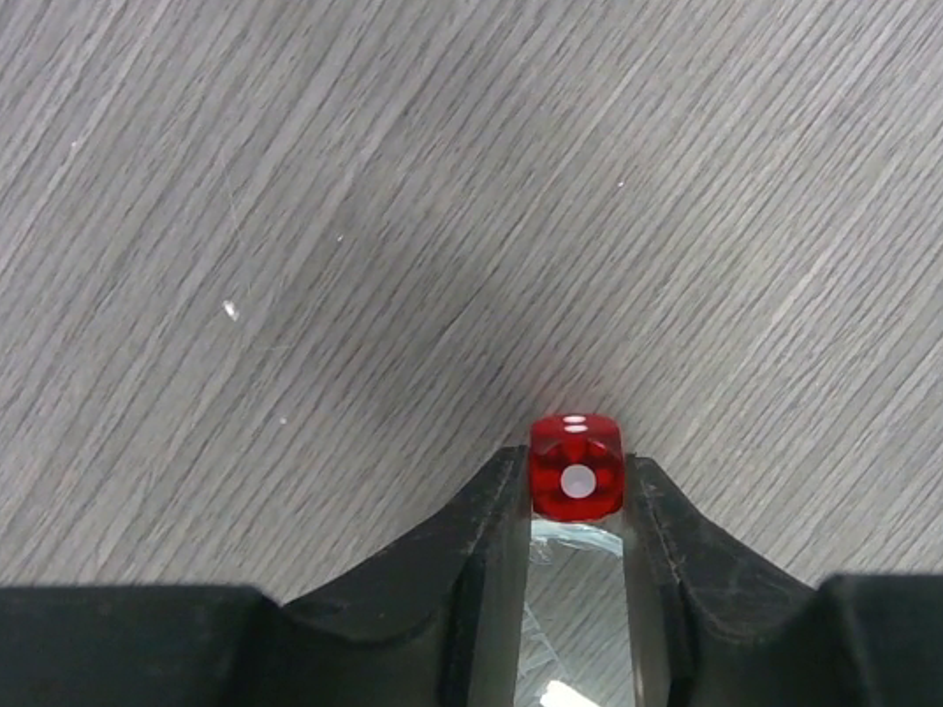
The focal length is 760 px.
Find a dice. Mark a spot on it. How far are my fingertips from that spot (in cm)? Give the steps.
Where the fingertips would meet: at (569, 467), depth ≈ 14.9 cm
Dice: at (577, 463), depth ≈ 14.2 cm
Forward = object depth - fingertip depth = 14.2 - 14.9 = -0.7 cm
Right of the fingertips ≈ 0.2 cm
Down from the fingertips ≈ -0.1 cm
Straight-line distance = √(forward² + right² + down²) = √((-0.7)² + 0.2² + (-0.1)²) = 0.7 cm
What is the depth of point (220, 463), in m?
0.156
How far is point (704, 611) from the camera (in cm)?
6.9
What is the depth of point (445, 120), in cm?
14.6
